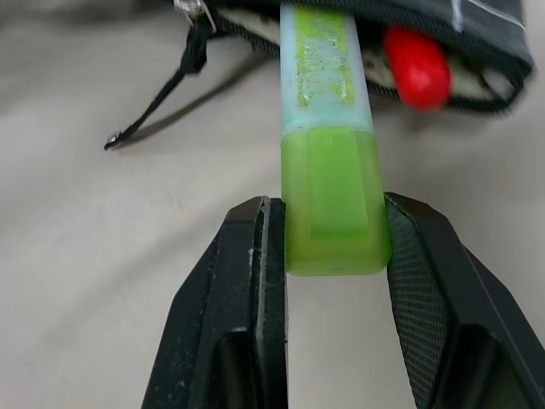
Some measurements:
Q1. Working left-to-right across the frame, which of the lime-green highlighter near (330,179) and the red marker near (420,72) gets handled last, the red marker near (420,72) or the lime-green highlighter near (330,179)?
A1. the red marker

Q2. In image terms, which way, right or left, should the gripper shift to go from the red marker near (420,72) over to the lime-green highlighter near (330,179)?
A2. left

